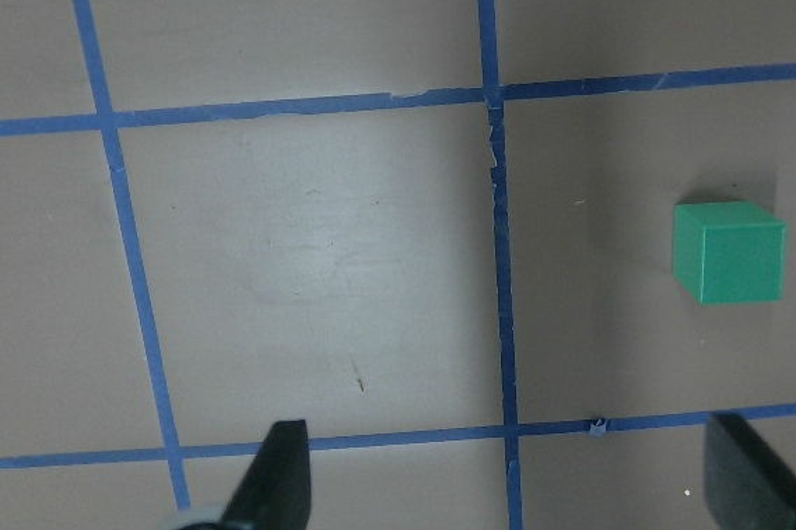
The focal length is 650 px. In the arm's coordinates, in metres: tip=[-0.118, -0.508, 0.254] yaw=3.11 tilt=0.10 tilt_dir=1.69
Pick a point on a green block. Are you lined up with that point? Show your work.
Green block: at (729, 244)
Going straight down, the gripper lands at: (466, 200)
Offset right in the picture ~ 0.150 m
Offset up in the picture ~ -0.018 m
Picture right, in the arm's axes = (cos(yaw), sin(yaw)) = (cos(3.11), sin(3.11)) = (-1.000, 0.032)
Picture up, in the arm's axes = (-sin(yaw), cos(yaw)) = (-0.032, -1.000)
Move = offset right * picture right + offset up * picture up = 0.150 * (-1.000, 0.032) + (-0.018) * (-0.032, -1.000) = (-0.149, 0.023) m
Goal = tip + move = (-0.118, -0.508) + (-0.149, 0.023) = (-0.267, -0.485) m
Distance to move = sqrt((-0.149)**2 + 0.023**2) = 0.151 m
Lined up (within 0.02 m)? 0.151 >= 0.02, so no
